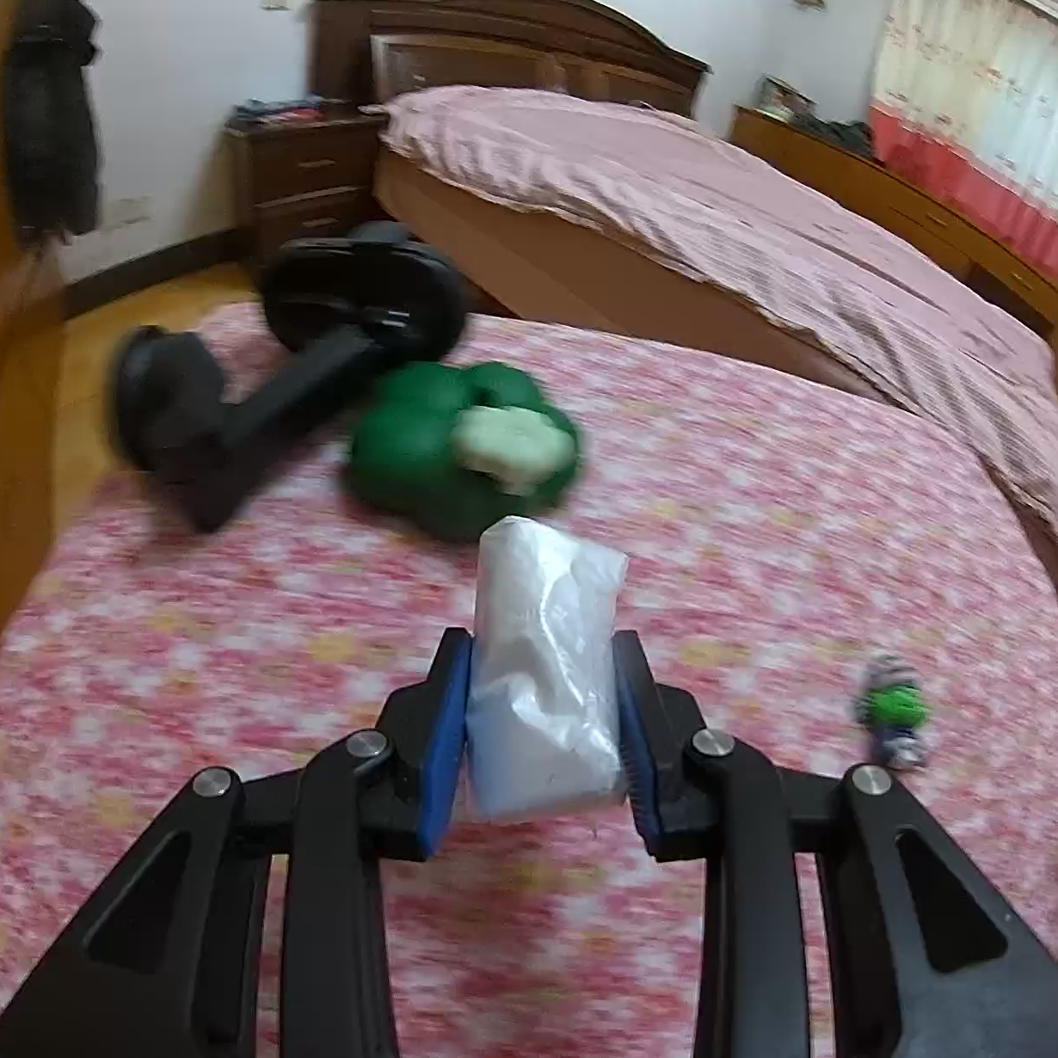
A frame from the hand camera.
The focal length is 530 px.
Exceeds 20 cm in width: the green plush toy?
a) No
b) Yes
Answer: a
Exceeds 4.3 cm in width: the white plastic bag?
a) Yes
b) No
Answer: b
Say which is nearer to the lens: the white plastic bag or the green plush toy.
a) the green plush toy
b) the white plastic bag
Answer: b
